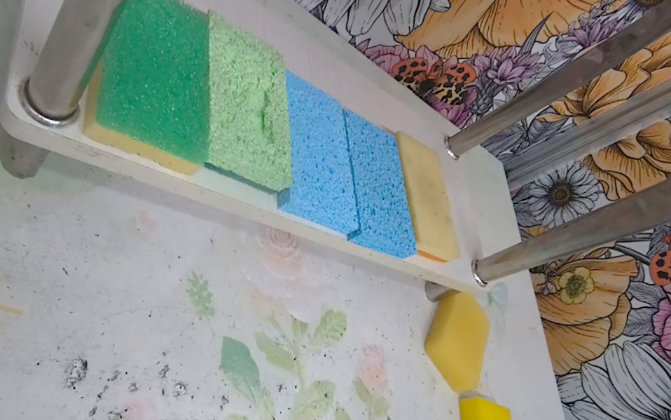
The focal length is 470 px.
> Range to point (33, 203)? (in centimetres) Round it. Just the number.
28
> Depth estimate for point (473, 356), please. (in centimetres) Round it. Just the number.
56
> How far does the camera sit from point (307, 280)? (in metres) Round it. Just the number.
0.44
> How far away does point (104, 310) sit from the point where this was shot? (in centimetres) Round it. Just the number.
29
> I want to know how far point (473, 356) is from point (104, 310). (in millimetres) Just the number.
425
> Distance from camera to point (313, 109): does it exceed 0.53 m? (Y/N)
N
